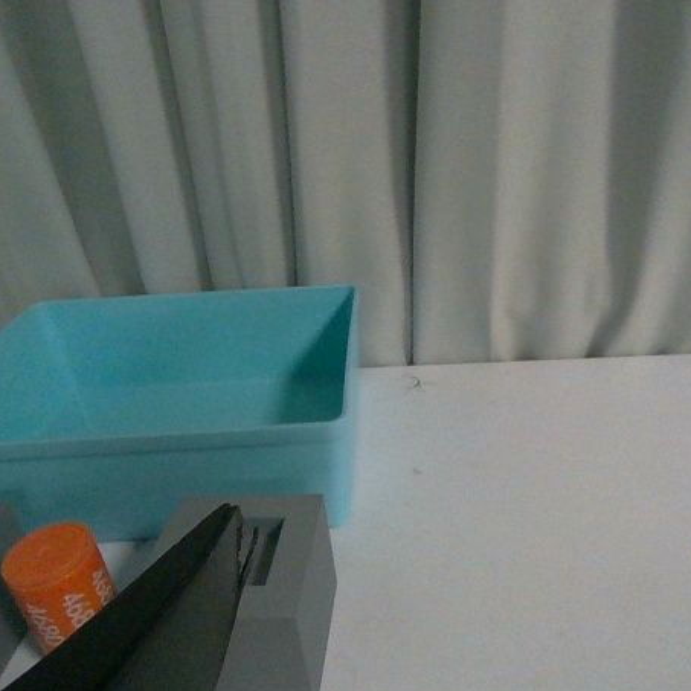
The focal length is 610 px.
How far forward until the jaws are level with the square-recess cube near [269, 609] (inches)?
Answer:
About 4.9 in.
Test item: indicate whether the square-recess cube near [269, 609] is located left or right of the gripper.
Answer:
Left.
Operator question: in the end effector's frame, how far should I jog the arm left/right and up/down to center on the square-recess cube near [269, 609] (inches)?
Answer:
Left: 3.1 in, down: 7.1 in.
